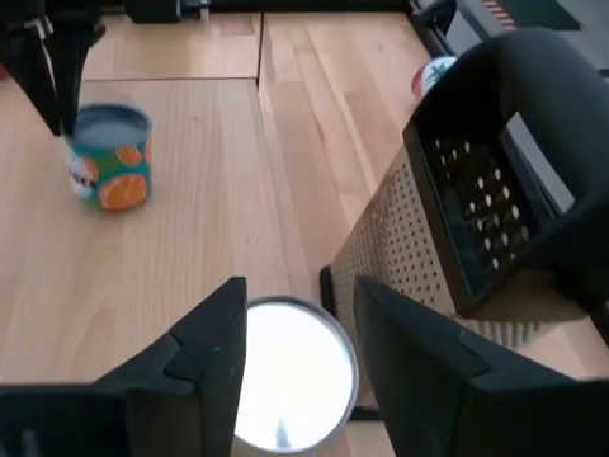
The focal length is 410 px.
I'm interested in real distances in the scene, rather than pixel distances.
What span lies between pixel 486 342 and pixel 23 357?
0.932 feet

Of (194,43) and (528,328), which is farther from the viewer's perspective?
(194,43)

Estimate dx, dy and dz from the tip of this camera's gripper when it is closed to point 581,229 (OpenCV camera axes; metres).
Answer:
(0.084, -0.018, 0.024)

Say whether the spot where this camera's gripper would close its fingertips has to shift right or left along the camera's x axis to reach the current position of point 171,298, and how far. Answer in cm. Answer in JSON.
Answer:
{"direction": "left", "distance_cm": 9.6}

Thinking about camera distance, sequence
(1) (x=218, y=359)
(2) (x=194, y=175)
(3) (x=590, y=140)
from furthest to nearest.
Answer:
(2) (x=194, y=175), (3) (x=590, y=140), (1) (x=218, y=359)

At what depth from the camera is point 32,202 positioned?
366 millimetres

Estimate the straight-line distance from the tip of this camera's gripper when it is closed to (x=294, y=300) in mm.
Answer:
92

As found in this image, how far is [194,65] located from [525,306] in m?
0.480

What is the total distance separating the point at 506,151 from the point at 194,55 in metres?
0.441

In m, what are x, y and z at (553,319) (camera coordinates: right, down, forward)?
(0.100, 0.037, 0.175)

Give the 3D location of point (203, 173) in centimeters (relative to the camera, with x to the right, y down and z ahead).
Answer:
(-9.0, -4.9, 35.9)

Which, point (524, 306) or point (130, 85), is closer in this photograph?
point (524, 306)

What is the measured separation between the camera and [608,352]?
36.6cm

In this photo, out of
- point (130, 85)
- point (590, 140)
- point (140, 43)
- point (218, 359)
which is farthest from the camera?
point (140, 43)

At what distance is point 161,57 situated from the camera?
517 millimetres

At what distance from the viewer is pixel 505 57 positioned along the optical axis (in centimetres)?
17.0

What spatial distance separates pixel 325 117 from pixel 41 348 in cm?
37.3

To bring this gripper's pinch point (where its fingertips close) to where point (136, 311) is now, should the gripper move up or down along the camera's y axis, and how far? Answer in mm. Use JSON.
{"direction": "down", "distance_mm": 40}

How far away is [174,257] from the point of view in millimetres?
308

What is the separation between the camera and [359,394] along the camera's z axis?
0.289m

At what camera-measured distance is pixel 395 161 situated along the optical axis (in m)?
0.245

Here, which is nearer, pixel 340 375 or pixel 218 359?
pixel 218 359

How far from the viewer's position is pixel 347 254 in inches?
12.66

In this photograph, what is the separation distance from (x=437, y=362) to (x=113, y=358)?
0.249m

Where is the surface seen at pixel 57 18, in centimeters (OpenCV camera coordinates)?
(-15.1, -12.9, 23.7)

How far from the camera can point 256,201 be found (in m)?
0.350

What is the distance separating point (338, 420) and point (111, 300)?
0.621 feet
